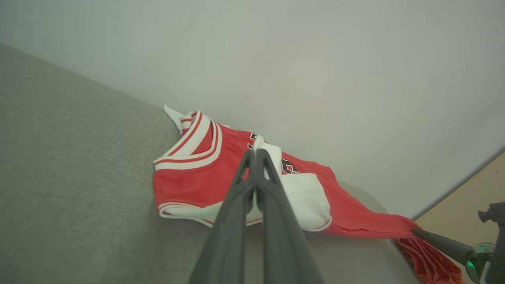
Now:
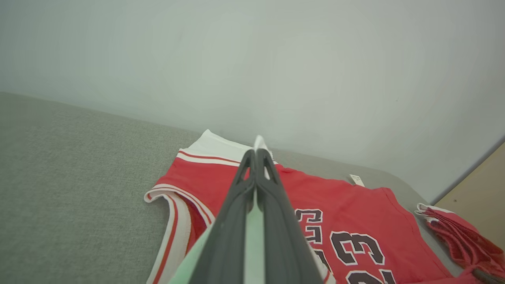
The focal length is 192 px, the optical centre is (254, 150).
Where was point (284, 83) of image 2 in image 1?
[280, 92]
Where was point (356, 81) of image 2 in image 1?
[345, 102]
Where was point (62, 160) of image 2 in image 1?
[55, 122]
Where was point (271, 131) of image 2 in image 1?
[261, 137]
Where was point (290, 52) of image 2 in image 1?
[290, 64]
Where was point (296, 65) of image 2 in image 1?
[293, 77]
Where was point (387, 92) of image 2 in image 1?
[371, 117]
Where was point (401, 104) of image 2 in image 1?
[382, 130]
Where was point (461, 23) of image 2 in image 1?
[442, 64]
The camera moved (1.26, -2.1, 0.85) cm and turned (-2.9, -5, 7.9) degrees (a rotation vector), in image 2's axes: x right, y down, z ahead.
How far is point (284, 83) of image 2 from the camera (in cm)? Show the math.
Match in image 1: (280, 92)
Lens distortion: small
Without the rotation = (280, 92) rotated by (2.9, 5, -7.9) degrees = (289, 76)
Parallax in y = 76 - 83 = -7 px, too small to triangulate
Depth by eye ≈ 49.8 cm
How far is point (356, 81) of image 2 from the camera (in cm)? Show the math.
Match in image 1: (345, 102)
Lens distortion: small
Without the rotation = (345, 102) rotated by (2.9, 5, -7.9) degrees = (359, 75)
Parallax in y = 75 - 81 = -6 px, too small to triangulate
Depth by eye ≈ 54.3 cm
